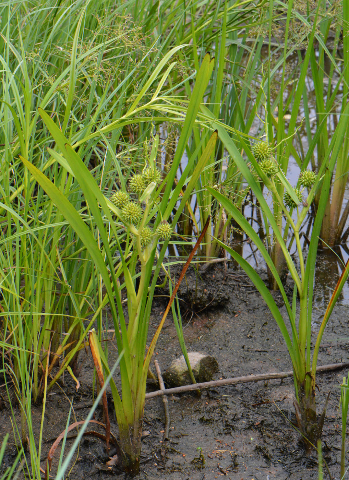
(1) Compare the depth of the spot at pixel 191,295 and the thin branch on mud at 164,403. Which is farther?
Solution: The spot at pixel 191,295.
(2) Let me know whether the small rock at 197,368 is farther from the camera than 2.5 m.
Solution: No.
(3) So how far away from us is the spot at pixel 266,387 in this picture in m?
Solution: 1.008 m.
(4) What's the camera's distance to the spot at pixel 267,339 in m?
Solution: 1.131 m.
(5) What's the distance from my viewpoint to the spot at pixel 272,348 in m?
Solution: 1.104 m.
